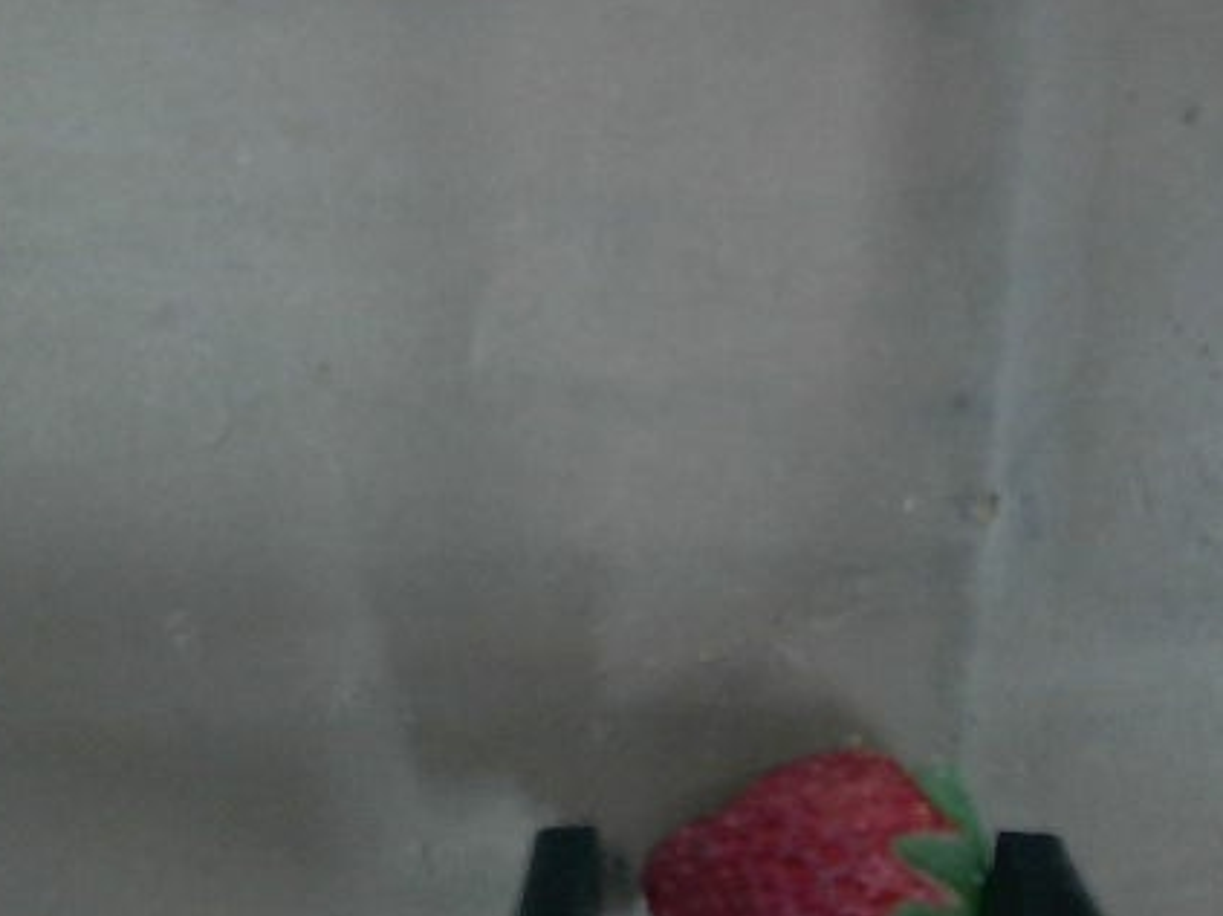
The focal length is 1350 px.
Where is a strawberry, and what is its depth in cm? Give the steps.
Location: (822, 894)
Endpoints: (642, 884), (979, 912)
Span in pixels = sqrt((979 - 642)^2 + (912 - 884)^2) = 338 px
Physical span: about 3.8 cm
Distance from the camera = focal length * physical span / span in pixels = 1350 * 3.8 / 338 = 15.2 cm
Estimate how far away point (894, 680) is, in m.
0.159
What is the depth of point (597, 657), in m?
0.153
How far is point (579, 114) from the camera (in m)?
0.136
